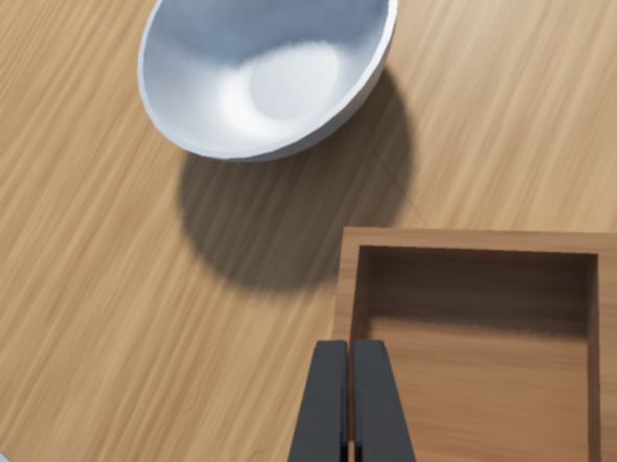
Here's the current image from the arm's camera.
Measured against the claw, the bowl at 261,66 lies left.
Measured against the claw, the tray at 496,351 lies right.
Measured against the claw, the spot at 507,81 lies right.
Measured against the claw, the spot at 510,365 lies right.
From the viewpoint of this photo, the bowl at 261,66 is 10.0in away.
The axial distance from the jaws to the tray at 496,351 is 2.6in.
